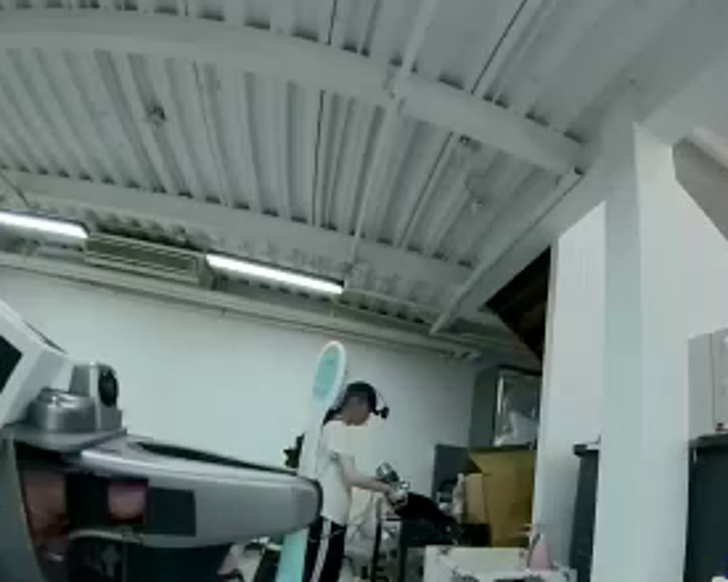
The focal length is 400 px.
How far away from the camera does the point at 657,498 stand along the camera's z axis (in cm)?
87.5

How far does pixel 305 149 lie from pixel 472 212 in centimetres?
119.4

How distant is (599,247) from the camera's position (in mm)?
2334

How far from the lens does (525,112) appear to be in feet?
6.259

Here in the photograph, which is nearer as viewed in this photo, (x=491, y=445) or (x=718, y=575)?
(x=718, y=575)

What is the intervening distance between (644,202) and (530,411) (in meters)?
1.975

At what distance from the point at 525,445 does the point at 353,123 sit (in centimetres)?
239.3

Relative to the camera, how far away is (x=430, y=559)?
1.351 meters

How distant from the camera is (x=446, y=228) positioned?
10.213ft

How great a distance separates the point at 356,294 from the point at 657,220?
3.559 m

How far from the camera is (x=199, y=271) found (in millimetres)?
4437

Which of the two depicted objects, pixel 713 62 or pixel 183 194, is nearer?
pixel 713 62

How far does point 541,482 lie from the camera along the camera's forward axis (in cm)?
177.1

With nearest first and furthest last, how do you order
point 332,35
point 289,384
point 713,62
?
point 713,62 → point 332,35 → point 289,384

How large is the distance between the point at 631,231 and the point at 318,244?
2.592 meters

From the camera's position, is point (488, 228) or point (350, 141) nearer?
point (350, 141)

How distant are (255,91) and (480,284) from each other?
83.29 inches

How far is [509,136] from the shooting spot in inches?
75.19

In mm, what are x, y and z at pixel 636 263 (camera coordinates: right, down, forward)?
(941, -142, 1213)

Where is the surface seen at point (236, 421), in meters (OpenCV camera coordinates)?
(-1.382, 1.304, 4.235)

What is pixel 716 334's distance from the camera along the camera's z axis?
1922 mm

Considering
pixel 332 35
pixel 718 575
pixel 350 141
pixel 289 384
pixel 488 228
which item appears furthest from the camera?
pixel 289 384

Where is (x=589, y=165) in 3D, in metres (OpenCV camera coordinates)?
(1.082, -0.696, 1.831)
